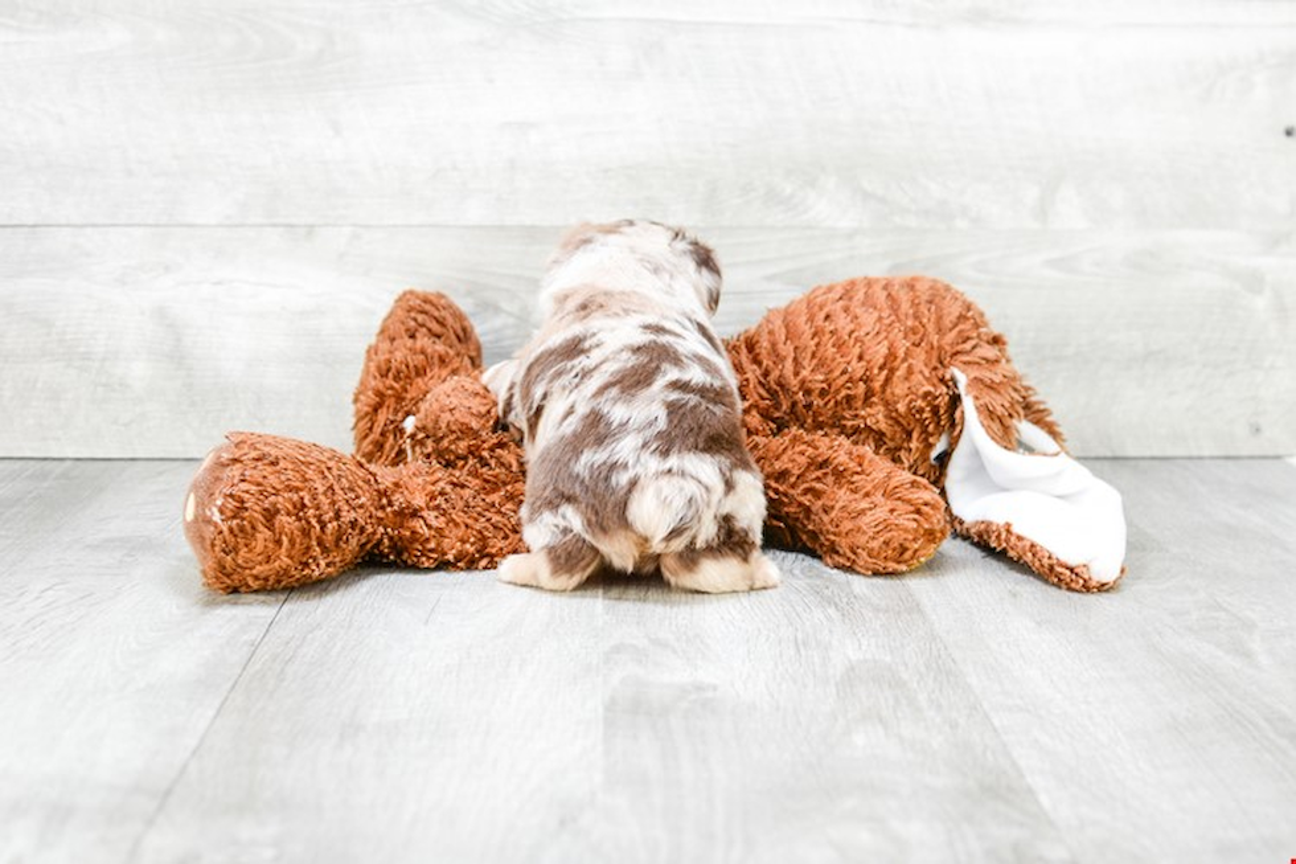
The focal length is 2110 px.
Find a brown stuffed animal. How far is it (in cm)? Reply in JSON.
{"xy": [807, 422], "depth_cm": 108.0}
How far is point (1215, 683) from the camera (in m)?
0.920
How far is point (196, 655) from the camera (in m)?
0.924
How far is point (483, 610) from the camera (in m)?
0.970
